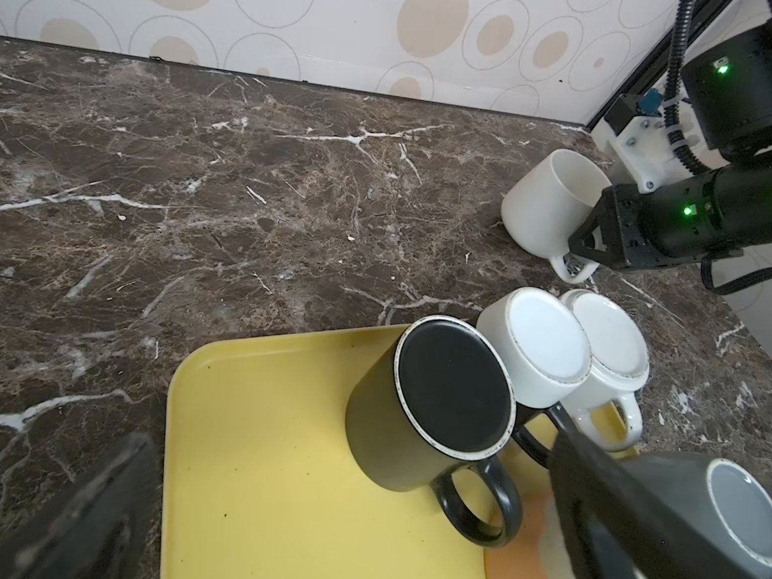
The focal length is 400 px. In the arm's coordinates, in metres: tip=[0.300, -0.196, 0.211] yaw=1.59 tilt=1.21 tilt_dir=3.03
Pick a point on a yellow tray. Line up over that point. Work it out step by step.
Yellow tray: at (275, 511)
Going straight down, the gripper lands at: (245, 551)
Error right in the picture: about 0.015 m
Error up in the picture: about 0.019 m
Picture right, in the arm's axes = (cos(yaw), sin(yaw)) = (cos(1.59), sin(1.59)) = (-0.019, 1.000)
Picture up, in the arm's axes = (-sin(yaw), cos(yaw)) = (-1.000, -0.019)
Move = error right * picture right + error up * picture up = 0.015 * (-0.019, 1.000) + 0.019 * (-1.000, -0.019) = (-0.019, 0.015) m
Target = tip + move = (0.300, -0.196) + (-0.019, 0.015) = (0.281, -0.181) m
Distance to move = sqrt((-0.019)^2 + 0.015^2) = 0.024 m
Lined up to begin with (within 0.02 m)? 0.024 >= 0.02, so no
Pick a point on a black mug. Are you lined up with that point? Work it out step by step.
Black mug: at (429, 415)
Going straight down, the gripper lands at: (245, 551)
Error right in the picture: about 0.080 m
Error up in the picture: about 0.049 m
Picture right, in the arm's axes = (cos(yaw), sin(yaw)) = (cos(1.59), sin(1.59)) = (-0.019, 1.000)
Picture up, in the arm's axes = (-sin(yaw), cos(yaw)) = (-1.000, -0.019)
Move = error right * picture right + error up * picture up = 0.080 * (-0.019, 1.000) + 0.049 * (-1.000, -0.019) = (-0.051, 0.079) m
Target = tip + move = (0.300, -0.196) + (-0.051, 0.079) = (0.249, -0.117) m
Distance to move = sqrt((-0.051)^2 + 0.079^2) = 0.094 m
Lined up (within 0.02 m)? 0.094 >= 0.02, so no
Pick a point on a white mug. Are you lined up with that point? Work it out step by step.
White mug: at (547, 206)
Going straight down, the gripper lands at: (245, 551)
Error right in the picture: about 0.260 m
Error up in the picture: about 0.271 m
Picture right, in the arm's axes = (cos(yaw), sin(yaw)) = (cos(1.59), sin(1.59)) = (-0.019, 1.000)
Picture up, in the arm's axes = (-sin(yaw), cos(yaw)) = (-1.000, -0.019)
Move = error right * picture right + error up * picture up = 0.260 * (-0.019, 1.000) + 0.271 * (-1.000, -0.019) = (-0.276, 0.255) m
Target = tip + move = (0.300, -0.196) + (-0.276, 0.255) = (0.024, 0.059) m
Distance to move = sqrt((-0.276)^2 + 0.255^2) = 0.376 m
Lined up (within 0.02 m)? 0.376 >= 0.02, so no
